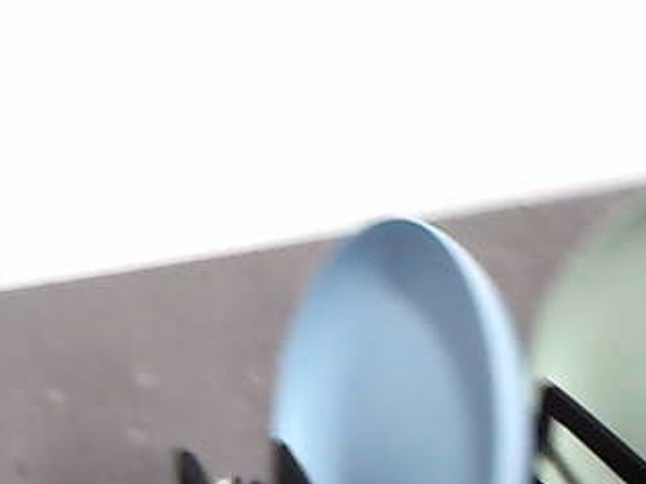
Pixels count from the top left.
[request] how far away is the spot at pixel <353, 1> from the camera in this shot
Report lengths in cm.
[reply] ~82 cm.
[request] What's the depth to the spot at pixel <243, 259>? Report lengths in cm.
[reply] ~84 cm.
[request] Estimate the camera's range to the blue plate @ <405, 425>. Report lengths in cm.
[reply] ~44 cm.
